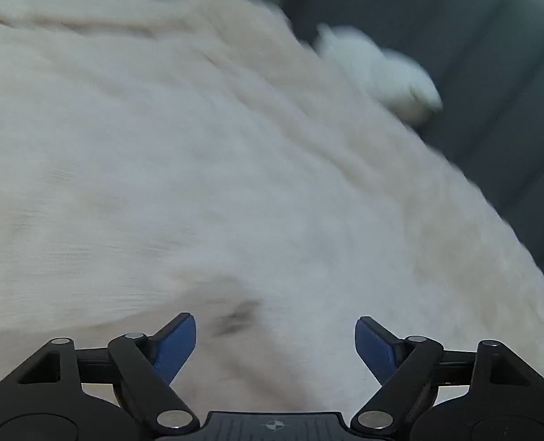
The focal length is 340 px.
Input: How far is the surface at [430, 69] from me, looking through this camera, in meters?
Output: The camera is 0.888 m from the surface at [430, 69].
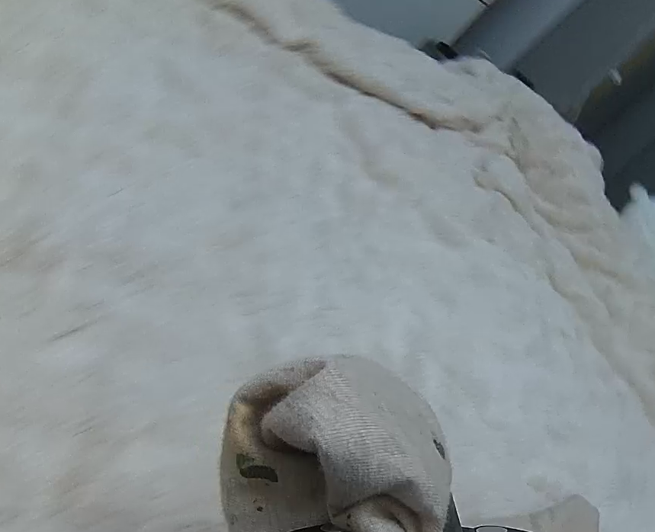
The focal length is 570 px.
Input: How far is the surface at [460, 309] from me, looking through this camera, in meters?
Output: The camera is 0.672 m from the surface at [460, 309].
